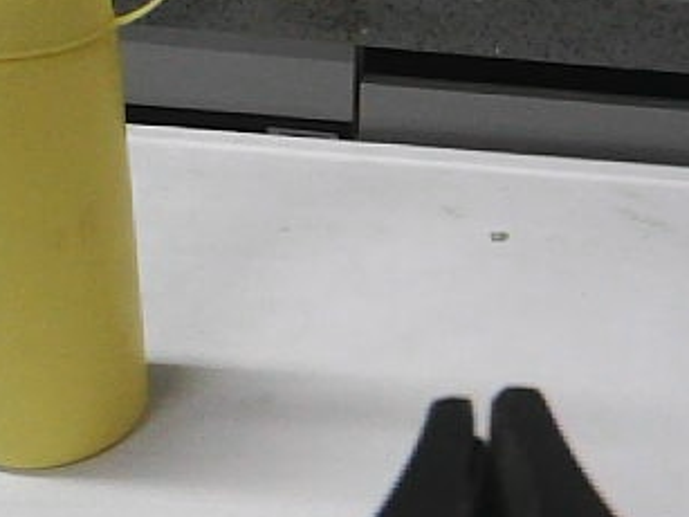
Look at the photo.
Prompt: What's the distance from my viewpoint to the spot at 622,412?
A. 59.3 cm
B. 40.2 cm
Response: B

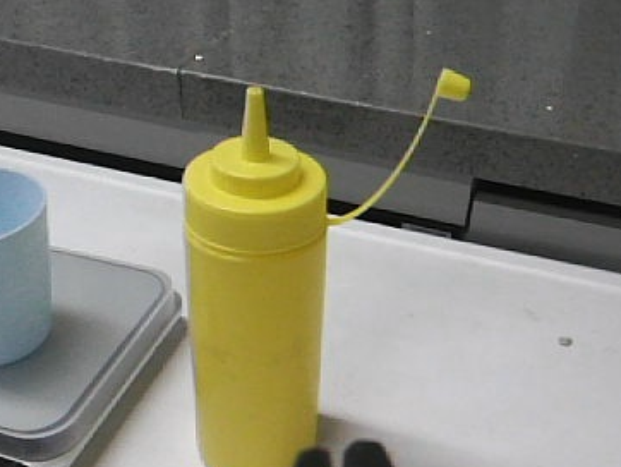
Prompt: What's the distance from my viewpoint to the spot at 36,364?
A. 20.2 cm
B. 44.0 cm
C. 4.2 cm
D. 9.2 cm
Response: B

